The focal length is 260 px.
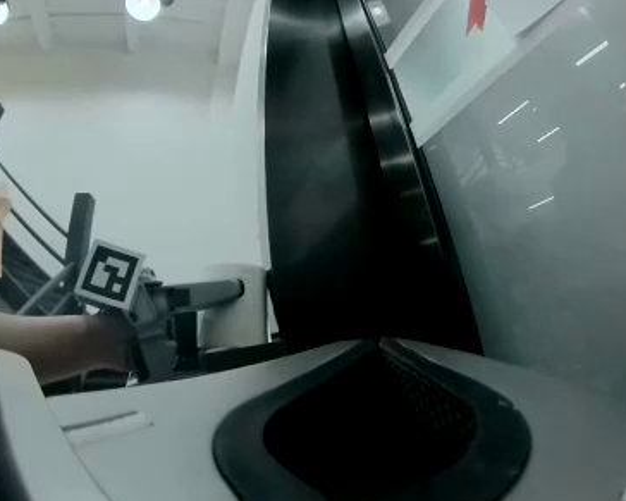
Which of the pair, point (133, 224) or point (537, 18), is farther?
point (133, 224)

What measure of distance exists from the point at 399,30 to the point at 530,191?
414 mm

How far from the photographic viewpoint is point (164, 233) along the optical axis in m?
3.36

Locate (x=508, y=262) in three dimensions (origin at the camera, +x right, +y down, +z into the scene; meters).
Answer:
(0.228, 0.021, 0.254)

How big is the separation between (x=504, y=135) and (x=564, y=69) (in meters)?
0.10

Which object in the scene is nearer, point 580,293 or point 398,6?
point 580,293

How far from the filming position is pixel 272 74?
1.453 feet

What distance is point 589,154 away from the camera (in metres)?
0.15

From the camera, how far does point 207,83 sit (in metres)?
4.08

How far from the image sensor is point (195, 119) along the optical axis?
3.85 m

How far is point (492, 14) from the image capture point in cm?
20.1

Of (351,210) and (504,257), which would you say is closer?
(504,257)

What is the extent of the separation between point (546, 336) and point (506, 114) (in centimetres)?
26.8

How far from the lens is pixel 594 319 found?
6.32 inches

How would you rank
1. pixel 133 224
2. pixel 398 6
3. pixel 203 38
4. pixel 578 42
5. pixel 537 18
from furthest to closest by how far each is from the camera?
pixel 203 38 → pixel 133 224 → pixel 398 6 → pixel 537 18 → pixel 578 42

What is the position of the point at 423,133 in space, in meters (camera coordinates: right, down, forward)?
(0.173, -0.187, 0.361)

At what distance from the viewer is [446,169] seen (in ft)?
1.08

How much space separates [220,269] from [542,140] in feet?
1.34

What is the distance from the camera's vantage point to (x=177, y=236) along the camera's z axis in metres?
3.38

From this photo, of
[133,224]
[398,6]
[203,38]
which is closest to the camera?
[398,6]

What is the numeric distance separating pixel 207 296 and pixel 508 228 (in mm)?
364

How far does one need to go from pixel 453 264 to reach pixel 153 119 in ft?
15.81

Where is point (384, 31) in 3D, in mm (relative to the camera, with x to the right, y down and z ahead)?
(131, -467, 427)
